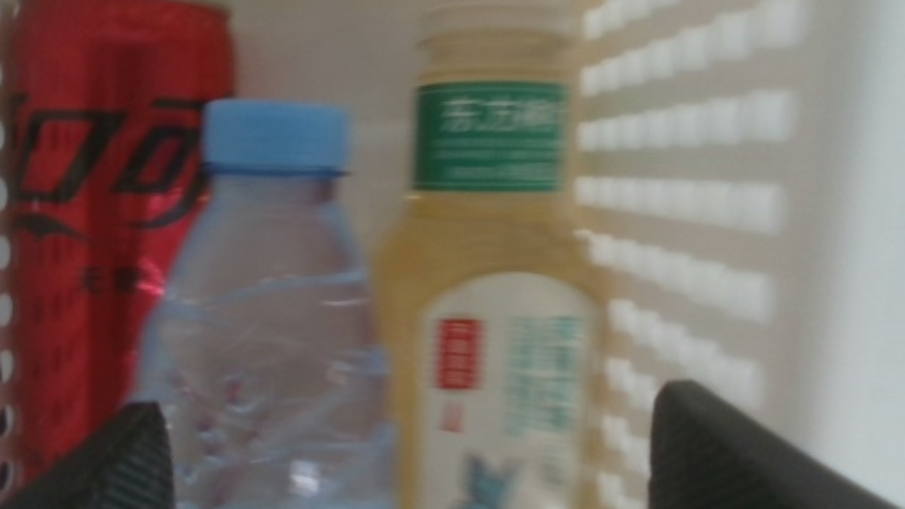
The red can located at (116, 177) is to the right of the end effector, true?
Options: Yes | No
No
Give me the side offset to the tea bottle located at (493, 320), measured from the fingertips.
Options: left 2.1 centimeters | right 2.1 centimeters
right 2.1 centimeters
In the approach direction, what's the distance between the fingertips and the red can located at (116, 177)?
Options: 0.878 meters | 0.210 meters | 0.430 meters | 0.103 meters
0.103 meters
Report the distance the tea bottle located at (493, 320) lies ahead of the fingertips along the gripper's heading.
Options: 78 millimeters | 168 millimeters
78 millimeters
